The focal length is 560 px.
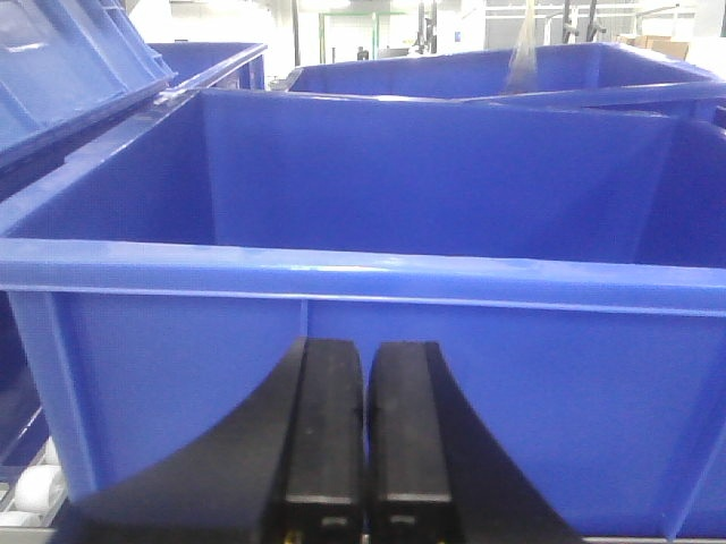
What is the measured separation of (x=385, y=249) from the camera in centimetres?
56.9

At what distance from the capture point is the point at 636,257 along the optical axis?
1.856ft

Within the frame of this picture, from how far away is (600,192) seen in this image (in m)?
0.55

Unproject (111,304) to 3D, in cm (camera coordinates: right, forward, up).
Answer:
(-9.7, 23.0, -2.3)

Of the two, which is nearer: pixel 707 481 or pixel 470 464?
pixel 470 464

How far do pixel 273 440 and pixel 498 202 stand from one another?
502 millimetres

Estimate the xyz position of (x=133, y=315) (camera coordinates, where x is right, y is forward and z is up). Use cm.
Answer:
(-9.0, 23.4, -2.9)

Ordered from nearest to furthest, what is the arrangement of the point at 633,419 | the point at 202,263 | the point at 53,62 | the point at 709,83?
the point at 202,263
the point at 633,419
the point at 53,62
the point at 709,83

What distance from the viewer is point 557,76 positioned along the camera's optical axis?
2.754ft

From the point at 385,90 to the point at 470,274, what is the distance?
0.72 m

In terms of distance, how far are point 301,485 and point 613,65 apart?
2.738ft

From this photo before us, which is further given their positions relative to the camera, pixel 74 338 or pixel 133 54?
pixel 133 54

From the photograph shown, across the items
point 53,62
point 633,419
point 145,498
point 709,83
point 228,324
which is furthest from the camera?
point 709,83

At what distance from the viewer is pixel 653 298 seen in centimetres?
22.2

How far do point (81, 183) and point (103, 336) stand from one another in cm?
9.6

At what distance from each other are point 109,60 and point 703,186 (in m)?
0.53

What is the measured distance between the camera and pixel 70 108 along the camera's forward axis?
42.7 cm

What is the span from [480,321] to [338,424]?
0.16m

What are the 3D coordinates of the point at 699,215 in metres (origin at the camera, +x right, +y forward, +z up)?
(0.298, 0.482, 0.027)

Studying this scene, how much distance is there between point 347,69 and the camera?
0.89 meters

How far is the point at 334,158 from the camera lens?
1.768 ft

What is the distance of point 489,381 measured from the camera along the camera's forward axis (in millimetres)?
253

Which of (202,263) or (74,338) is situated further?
(74,338)
